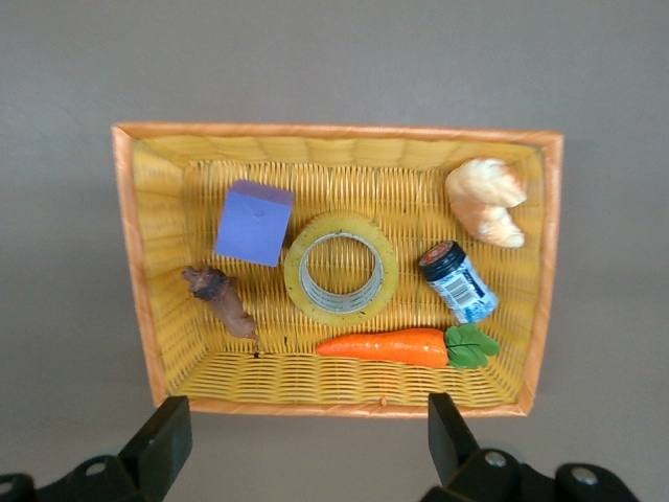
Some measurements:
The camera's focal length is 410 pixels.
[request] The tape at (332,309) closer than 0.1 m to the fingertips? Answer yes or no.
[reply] no
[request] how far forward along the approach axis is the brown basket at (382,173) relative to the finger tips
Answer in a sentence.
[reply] The brown basket at (382,173) lies ahead of the gripper tips, along the gripper axis, by 26.1 cm.
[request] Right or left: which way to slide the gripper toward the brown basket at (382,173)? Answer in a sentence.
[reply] To reach the brown basket at (382,173), the hand has to go right.
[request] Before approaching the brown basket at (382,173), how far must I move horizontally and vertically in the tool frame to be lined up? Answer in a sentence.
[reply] The sideways and vertical offset from the gripper's axis to the brown basket at (382,173) is 5.9 cm right and 11.1 cm up.
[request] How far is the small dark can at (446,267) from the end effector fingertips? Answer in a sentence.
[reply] The small dark can at (446,267) lies roughly 26.1 cm from the fingertips.
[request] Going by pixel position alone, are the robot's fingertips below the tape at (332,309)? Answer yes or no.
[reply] Yes.
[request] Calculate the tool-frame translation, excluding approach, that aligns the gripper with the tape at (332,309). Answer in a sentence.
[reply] In the gripper frame, pointing the fingers straight at the tape at (332,309) calls for a shift of 0.9 cm right and 2.6 cm down.
